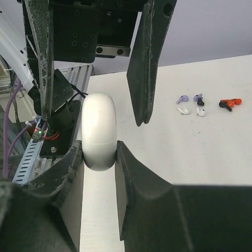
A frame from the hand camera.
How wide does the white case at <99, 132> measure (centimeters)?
around 2.1 cm
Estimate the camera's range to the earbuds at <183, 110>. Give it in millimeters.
around 508 mm
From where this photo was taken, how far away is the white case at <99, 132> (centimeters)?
around 12.1 cm
